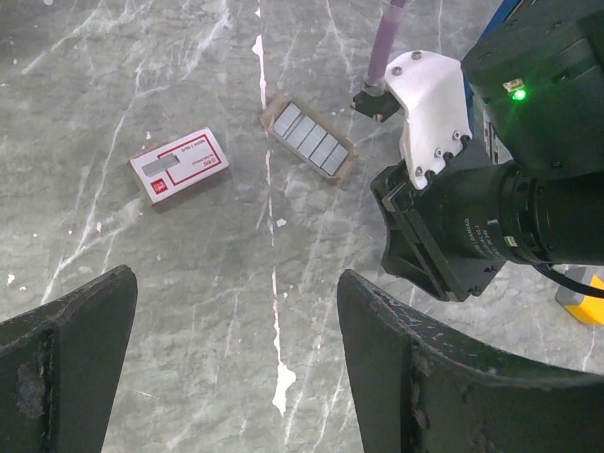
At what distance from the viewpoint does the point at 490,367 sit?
0.072m

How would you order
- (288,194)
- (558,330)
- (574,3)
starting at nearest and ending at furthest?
(574,3) < (288,194) < (558,330)

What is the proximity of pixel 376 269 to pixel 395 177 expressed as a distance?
138 millimetres

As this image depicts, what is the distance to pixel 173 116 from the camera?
0.344 m

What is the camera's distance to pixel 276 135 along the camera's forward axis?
14.83 inches

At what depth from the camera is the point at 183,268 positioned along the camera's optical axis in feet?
1.058

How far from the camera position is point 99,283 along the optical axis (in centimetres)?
11.7

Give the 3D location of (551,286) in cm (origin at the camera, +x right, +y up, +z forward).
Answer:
(26.0, -6.3, 48.3)

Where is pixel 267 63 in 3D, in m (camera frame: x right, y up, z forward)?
(-0.032, 0.149, 0.392)

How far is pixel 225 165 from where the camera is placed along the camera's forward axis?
33.7 cm

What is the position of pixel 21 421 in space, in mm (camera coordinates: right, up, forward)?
(-50, -35, 71)

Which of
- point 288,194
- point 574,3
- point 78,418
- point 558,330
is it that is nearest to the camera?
point 78,418

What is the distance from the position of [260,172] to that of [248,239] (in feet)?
0.195

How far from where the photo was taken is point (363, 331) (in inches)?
4.60

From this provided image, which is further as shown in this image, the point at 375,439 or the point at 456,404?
the point at 375,439

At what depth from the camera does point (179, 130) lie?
0.344 metres

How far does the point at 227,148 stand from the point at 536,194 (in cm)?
22.7

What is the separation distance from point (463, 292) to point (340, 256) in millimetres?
120

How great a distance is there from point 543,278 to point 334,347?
10.14 inches

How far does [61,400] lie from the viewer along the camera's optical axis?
0.087m

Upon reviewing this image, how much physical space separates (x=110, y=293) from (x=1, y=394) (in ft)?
0.175

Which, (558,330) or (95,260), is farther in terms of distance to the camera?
(558,330)
